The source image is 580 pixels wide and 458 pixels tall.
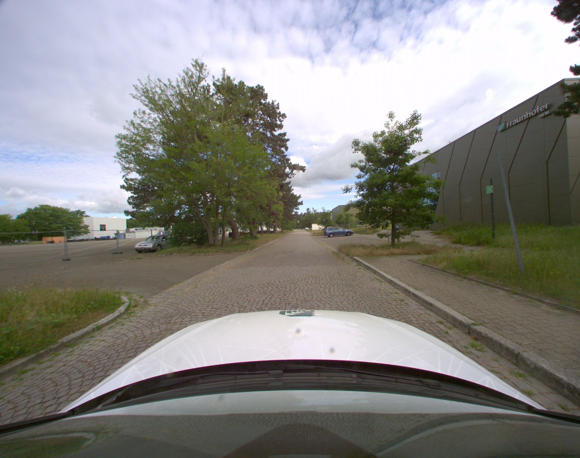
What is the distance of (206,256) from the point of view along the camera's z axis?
14.1 m

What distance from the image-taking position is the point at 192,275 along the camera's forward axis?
8.22 m

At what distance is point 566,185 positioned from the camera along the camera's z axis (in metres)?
14.1

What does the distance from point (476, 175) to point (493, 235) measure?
13.2m

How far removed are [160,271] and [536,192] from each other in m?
24.7

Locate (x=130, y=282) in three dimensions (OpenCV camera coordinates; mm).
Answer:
(-5491, 1818, 7266)

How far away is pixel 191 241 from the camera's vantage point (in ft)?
60.1

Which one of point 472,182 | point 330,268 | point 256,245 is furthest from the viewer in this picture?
point 472,182

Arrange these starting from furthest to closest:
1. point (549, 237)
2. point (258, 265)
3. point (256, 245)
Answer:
point (256, 245)
point (549, 237)
point (258, 265)

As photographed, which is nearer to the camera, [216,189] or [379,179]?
[379,179]

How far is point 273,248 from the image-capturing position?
58.7ft

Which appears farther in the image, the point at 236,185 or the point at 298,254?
the point at 236,185

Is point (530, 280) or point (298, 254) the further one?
point (298, 254)

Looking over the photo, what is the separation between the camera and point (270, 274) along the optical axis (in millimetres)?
7297

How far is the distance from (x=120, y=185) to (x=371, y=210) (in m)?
23.7

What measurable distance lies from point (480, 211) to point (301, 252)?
19150 millimetres

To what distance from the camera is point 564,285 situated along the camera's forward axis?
385cm

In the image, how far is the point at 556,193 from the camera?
48.1 feet

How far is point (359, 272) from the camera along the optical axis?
7.34 metres

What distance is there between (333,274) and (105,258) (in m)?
17.0

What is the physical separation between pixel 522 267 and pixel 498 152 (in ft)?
8.22

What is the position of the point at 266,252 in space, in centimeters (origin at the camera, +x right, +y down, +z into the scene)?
(-193, 169, 1524)

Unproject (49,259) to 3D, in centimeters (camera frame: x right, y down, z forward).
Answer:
(-1886, 242, 1674)
